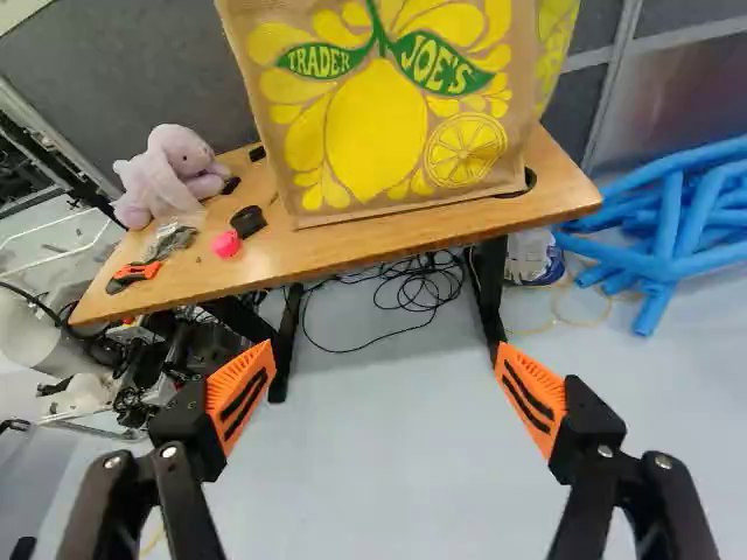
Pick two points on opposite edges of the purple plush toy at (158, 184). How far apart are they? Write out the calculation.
Physical span: about 29.4 cm
Edges: (119, 219), (206, 143)
Span in the image = sqrt((206 - 119)^2 + (219 - 143)^2) = 116 px
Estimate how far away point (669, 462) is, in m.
0.096
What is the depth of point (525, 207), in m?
0.433
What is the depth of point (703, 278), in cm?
95.4
